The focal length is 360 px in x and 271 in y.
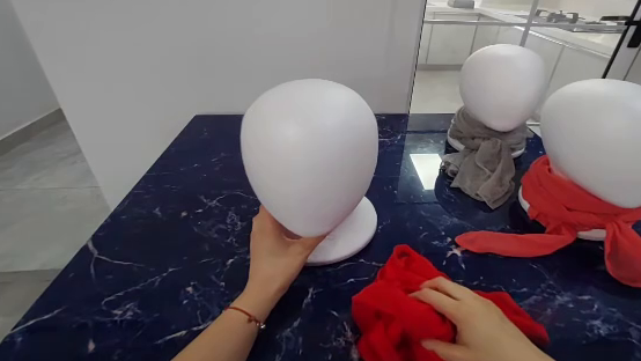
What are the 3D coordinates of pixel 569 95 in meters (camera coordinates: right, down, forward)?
(0.339, -0.143, 0.430)

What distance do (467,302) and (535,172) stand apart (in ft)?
0.97

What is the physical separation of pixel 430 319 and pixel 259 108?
322 millimetres

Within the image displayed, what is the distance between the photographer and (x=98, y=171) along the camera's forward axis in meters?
1.16

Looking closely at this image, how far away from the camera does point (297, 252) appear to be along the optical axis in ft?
1.52

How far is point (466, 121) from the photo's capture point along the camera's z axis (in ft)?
2.23

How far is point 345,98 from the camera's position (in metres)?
0.40

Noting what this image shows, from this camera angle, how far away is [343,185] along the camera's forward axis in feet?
1.31

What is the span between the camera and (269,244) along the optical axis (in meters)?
0.47

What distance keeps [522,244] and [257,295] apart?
13.31 inches

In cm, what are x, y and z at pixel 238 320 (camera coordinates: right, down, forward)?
(-7.3, 16.5, 42.8)

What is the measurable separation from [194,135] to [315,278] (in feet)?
1.62

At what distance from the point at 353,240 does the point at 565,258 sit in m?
0.29

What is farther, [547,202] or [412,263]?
[547,202]

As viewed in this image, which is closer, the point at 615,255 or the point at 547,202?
the point at 615,255

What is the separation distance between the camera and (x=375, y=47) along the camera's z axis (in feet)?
2.58

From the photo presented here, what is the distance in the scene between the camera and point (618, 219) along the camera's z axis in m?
0.47

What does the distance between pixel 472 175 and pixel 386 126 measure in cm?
26.6

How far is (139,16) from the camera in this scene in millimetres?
1171

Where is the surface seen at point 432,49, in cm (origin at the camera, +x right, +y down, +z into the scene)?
(98.6, -151.6, 285.5)
